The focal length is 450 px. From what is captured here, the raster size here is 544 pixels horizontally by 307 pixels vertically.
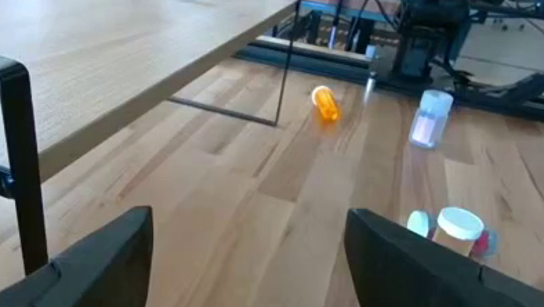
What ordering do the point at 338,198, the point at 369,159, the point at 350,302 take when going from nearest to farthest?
1. the point at 350,302
2. the point at 338,198
3. the point at 369,159

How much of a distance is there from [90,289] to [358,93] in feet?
2.165

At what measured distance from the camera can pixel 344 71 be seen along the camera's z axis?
736 mm

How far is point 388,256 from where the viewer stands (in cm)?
8.9

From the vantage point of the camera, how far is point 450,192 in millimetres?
468

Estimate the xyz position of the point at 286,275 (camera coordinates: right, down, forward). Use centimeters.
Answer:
(0.9, 8.8, 32.5)

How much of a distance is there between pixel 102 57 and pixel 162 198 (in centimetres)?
17.2

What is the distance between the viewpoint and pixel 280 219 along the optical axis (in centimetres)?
38.4

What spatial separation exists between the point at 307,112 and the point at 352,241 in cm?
49.9

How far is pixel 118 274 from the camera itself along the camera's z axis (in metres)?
0.074

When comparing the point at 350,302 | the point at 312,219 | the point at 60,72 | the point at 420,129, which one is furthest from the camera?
the point at 420,129

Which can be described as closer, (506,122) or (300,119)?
(300,119)

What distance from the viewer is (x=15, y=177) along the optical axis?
124 mm

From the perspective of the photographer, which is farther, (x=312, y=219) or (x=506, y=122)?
(x=506, y=122)

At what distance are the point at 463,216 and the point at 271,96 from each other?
365mm

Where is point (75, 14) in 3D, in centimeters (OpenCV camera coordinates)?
(-14.4, -10.2, 31.1)

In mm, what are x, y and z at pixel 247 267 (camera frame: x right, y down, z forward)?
(-19, 83, 327)

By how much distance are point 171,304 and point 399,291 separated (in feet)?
0.750

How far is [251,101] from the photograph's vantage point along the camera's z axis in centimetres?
60.6

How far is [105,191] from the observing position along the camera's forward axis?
1.235 feet

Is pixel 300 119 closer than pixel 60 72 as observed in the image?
No

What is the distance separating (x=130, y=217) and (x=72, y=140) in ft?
0.249

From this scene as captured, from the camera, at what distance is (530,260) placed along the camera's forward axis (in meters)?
0.389
